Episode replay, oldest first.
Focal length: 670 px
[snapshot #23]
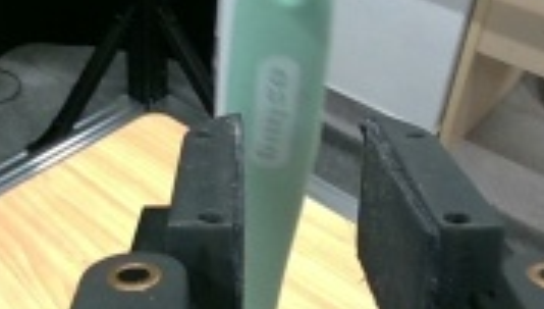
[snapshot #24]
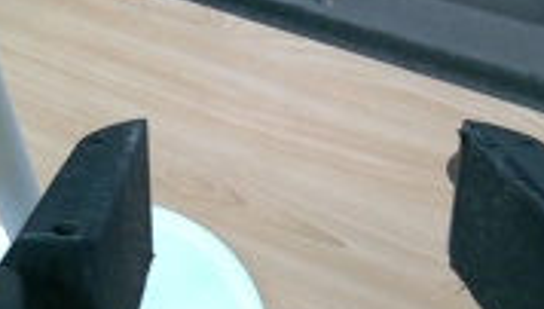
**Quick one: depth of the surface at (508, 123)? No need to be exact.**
About 0.5 m.

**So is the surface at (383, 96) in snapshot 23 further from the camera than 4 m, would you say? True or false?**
false

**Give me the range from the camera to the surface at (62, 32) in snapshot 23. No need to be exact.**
Close to 1.8 m.

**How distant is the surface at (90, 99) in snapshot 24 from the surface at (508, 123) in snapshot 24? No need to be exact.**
About 0.3 m.

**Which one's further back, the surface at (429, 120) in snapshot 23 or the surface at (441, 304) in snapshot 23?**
The surface at (429, 120) in snapshot 23 sits farther back.

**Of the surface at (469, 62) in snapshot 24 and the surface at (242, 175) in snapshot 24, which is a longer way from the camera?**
the surface at (469, 62) in snapshot 24

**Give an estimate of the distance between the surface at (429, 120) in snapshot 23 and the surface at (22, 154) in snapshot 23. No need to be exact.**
Best guess: 1.0 m.

